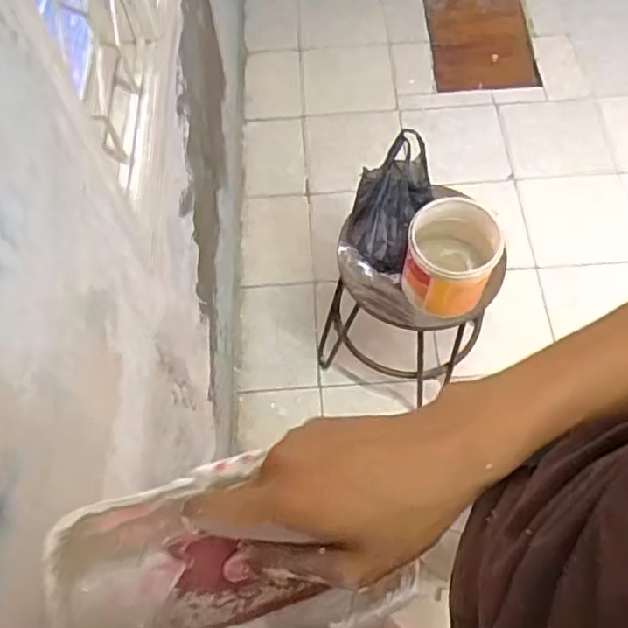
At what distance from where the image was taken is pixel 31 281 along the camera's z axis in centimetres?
57.1

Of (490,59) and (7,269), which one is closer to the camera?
(7,269)

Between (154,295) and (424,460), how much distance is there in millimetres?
719

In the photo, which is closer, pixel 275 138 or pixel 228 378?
pixel 228 378

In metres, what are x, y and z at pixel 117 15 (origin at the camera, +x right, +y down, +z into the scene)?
(-0.325, -0.494, 1.074)

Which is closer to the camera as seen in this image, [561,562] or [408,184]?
[561,562]

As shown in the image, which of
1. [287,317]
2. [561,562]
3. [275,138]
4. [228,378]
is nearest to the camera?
[561,562]

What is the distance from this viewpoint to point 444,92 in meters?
2.063

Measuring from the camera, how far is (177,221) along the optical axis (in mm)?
1153

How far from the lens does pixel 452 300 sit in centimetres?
116.9

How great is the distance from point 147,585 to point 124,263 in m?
0.525

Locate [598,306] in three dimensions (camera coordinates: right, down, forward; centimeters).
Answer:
(76.6, -2.0, 174.9)

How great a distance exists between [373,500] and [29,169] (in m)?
0.437

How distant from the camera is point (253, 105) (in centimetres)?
209.2

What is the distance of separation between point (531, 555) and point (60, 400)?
44.8 cm

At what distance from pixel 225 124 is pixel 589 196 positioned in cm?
106.2

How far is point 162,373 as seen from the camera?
0.990 m

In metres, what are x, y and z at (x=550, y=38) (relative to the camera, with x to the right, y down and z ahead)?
(0.776, -0.903, 2.132)

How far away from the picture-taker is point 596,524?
35.3cm

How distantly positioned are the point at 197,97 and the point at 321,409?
32.52 inches

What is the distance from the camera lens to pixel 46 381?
0.589 m

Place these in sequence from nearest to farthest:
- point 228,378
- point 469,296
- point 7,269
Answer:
point 7,269 < point 469,296 < point 228,378

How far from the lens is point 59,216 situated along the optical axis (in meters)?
0.637
